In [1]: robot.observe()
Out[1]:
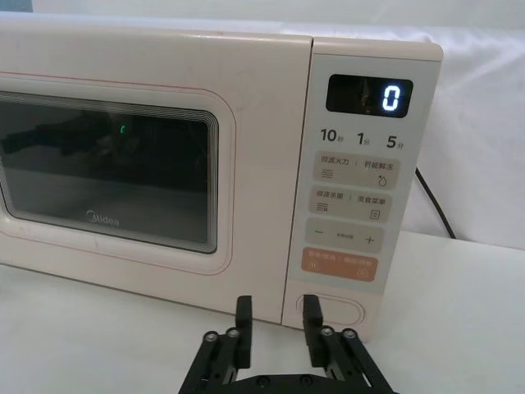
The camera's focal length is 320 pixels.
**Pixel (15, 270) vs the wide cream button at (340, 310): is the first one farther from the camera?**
yep

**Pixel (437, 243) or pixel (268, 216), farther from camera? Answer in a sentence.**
Pixel (437, 243) is further.

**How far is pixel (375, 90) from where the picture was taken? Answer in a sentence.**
The depth is 20.8 centimetres.

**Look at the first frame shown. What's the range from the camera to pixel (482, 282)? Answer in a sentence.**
The depth is 40.3 centimetres.

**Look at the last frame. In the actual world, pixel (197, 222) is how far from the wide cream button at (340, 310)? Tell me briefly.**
Around 14.5 centimetres, point to point.

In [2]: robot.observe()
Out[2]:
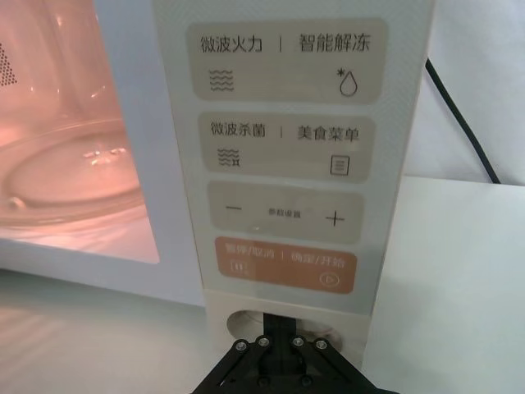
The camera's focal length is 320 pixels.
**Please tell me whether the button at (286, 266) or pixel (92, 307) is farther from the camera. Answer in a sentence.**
I'd go with pixel (92, 307).

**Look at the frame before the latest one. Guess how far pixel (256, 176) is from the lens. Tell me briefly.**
Roughly 24.8 centimetres from the viewpoint.

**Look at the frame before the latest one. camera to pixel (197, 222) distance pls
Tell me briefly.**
28.3 centimetres, roughly.

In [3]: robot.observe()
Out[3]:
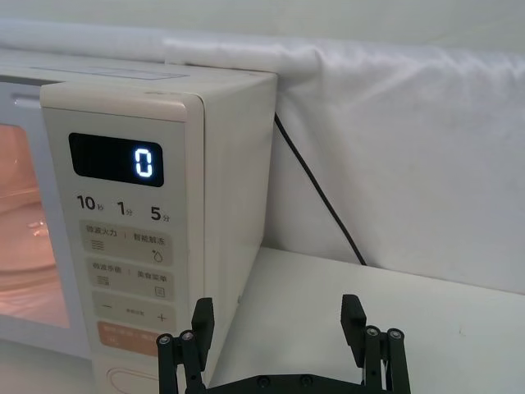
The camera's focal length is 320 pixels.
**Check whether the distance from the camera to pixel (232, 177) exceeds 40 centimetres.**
nope

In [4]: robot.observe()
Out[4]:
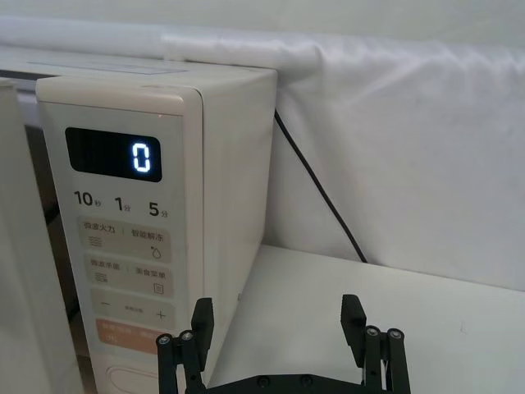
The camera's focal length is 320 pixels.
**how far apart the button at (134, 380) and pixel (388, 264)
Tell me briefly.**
Just about 36.7 centimetres.

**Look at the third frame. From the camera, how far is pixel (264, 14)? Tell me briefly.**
Roughly 48.6 centimetres.

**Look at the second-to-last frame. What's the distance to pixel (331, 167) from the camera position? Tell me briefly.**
Approximately 43.9 centimetres.

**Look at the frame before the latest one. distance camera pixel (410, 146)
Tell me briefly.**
Roughly 39.5 centimetres from the viewpoint.

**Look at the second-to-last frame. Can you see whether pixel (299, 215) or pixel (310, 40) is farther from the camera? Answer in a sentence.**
That's pixel (299, 215).

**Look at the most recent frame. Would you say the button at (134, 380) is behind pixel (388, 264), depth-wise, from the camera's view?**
nope

